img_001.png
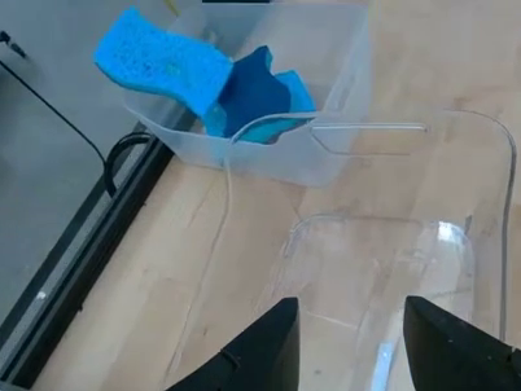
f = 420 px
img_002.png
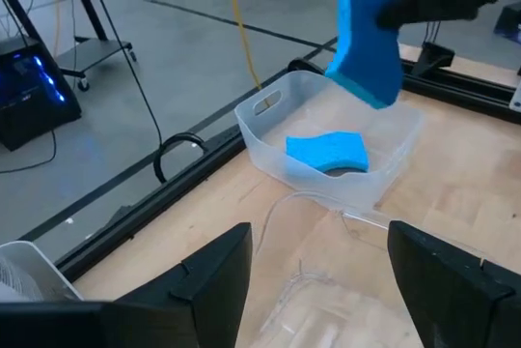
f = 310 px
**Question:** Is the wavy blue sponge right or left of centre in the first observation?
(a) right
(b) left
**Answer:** b

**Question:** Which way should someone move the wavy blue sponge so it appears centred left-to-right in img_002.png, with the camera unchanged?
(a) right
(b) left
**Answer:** b

